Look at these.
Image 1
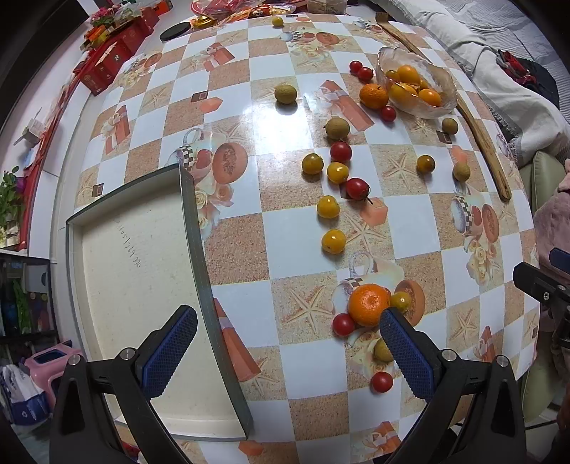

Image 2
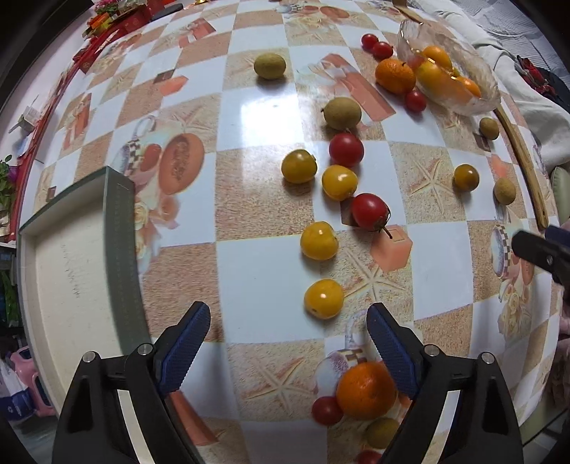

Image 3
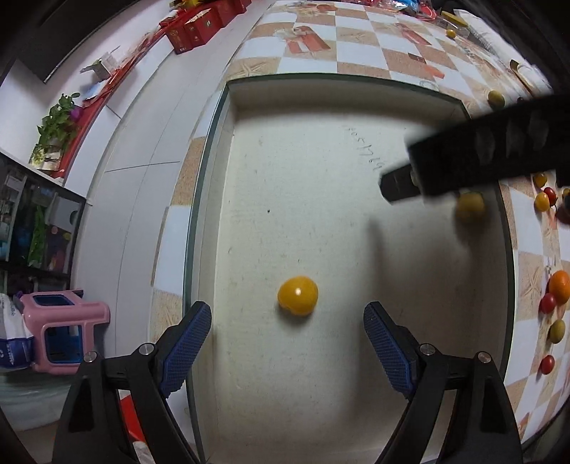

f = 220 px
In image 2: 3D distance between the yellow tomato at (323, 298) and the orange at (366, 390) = 6.0 centimetres
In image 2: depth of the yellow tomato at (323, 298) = 11.4 centimetres
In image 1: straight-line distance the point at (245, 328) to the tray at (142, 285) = 12.6 centimetres
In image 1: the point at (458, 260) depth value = 19.8 centimetres
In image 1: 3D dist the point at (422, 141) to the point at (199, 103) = 30.1 centimetres
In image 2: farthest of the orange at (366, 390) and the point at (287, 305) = the point at (287, 305)
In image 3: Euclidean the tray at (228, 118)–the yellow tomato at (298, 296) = 14.0 centimetres
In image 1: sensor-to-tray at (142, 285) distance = 20.4 centimetres
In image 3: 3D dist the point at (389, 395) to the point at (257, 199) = 16.4 centimetres
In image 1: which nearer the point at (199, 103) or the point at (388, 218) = the point at (388, 218)
